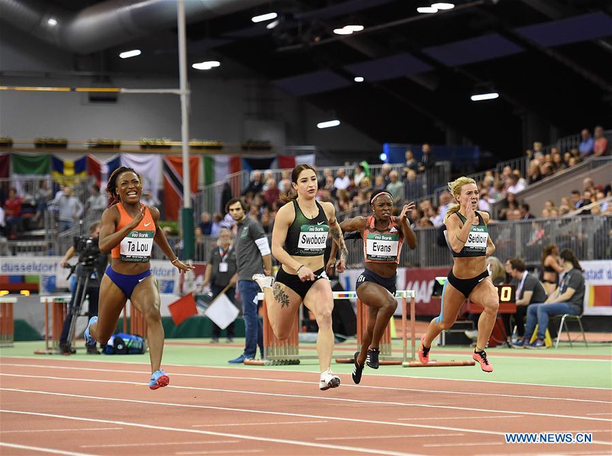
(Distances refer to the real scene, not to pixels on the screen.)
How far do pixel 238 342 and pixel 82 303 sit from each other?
17.9 ft

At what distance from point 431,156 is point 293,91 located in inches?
571

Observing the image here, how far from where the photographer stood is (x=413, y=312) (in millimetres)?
16344

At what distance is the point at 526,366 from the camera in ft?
52.7

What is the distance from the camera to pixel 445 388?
492 inches

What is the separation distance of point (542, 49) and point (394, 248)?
90.8ft

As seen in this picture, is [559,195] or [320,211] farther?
[559,195]

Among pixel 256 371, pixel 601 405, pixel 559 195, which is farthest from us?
pixel 559 195

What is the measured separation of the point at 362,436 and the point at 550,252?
14936 millimetres

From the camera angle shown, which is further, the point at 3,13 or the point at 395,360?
the point at 3,13

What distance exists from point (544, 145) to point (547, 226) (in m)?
20.1

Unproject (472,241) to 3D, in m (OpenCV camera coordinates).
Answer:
(1.89, 0.16, 12.84)

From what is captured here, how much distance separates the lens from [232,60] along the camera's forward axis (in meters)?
51.1

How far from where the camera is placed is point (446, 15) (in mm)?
40750

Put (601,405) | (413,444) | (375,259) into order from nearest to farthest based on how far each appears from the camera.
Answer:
(413,444)
(601,405)
(375,259)

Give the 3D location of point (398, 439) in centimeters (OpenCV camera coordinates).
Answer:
(66, 151, 809)

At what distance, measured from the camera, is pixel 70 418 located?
979 centimetres

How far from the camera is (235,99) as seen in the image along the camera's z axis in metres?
51.6

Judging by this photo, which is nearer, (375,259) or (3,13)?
(375,259)

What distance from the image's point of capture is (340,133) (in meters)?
52.8

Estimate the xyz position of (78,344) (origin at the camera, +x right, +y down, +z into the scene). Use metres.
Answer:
(-4.88, 2.50, 24.33)

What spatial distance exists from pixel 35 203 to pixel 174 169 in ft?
35.4

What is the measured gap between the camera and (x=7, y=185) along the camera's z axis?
127ft
